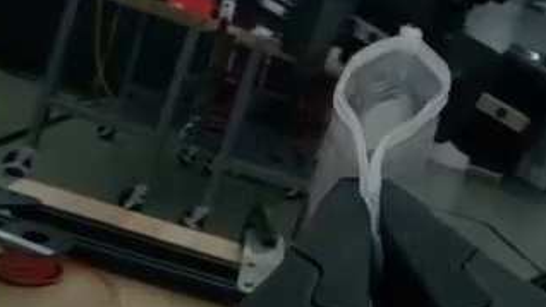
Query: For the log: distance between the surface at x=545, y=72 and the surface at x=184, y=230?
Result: Roughly 0.543 m
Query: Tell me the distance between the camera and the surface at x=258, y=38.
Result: Roughly 2.548 m
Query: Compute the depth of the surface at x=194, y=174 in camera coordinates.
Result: Roughly 3.458 m
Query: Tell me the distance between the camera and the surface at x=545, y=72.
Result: Roughly 0.279 m
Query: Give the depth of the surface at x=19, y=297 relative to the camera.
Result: Roughly 0.500 m
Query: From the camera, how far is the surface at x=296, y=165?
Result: Roughly 3.172 m
